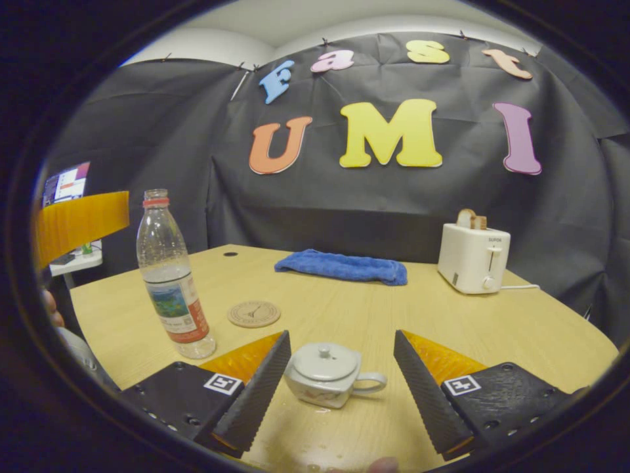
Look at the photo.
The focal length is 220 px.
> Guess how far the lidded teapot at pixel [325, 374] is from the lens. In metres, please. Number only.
0.117
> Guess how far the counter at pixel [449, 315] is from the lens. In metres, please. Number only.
0.288
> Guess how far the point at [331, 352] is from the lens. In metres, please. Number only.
0.141
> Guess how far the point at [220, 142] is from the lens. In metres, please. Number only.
0.981
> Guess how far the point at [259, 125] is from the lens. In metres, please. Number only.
0.907
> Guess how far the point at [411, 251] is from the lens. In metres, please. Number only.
0.619
